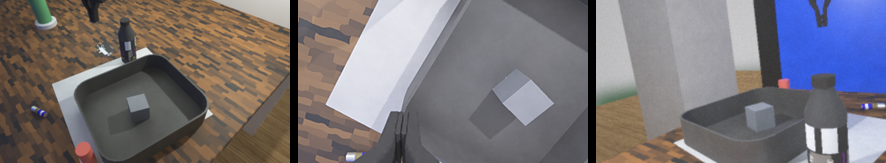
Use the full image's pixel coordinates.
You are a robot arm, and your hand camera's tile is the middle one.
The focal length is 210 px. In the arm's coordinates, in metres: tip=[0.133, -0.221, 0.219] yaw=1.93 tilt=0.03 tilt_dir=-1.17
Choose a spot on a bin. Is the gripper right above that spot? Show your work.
Bin: at (544, 44)
Where the gripper would land: (418, 47)
Offset right in the picture ≈ 0.186 m
Offset up in the picture ≈ 0.004 m
Picture right, in the arm's axes = (cos(yaw), sin(yaw)) = (cos(1.93), sin(1.93)) = (-0.352, 0.936)
Picture up, in the arm's axes = (-sin(yaw), cos(yaw)) = (-0.936, -0.352)
Move = offset right · picture right + offset up · picture up = 0.186 · (-0.352, 0.936) + 0.004 · (-0.936, -0.352) = (-0.069, 0.173) m
Goal = tip + move = (0.133, -0.221) + (-0.069, 0.173) = (0.064, -0.048) m
Distance to move = √((-0.069)² + 0.173²) = 0.186 m
Lined up (within 0.02 m)? 0.186 ≥ 0.02, so no
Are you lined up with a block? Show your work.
Block: at (522, 97)
Where the gripper would land: (418, 47)
Offset right in the picture ≈ 0.141 m
Offset up in the picture ≈ -0.058 m
Picture right, in the arm's axes = (cos(yaw), sin(yaw)) = (cos(1.93), sin(1.93)) = (-0.352, 0.936)
Picture up, in the arm's axes = (-sin(yaw), cos(yaw)) = (-0.936, -0.352)
Move = offset right · picture right + offset up · picture up = 0.141 · (-0.352, 0.936) + (-0.058) · (-0.936, -0.352) = (0.005, 0.152) m
Goal = tip + move = (0.133, -0.221) + (0.005, 0.152) = (0.138, -0.069) m
Distance to move = √(0.005² + 0.152²) = 0.152 m
Lined up (within 0.02 m)? 0.152 ≥ 0.02, so no
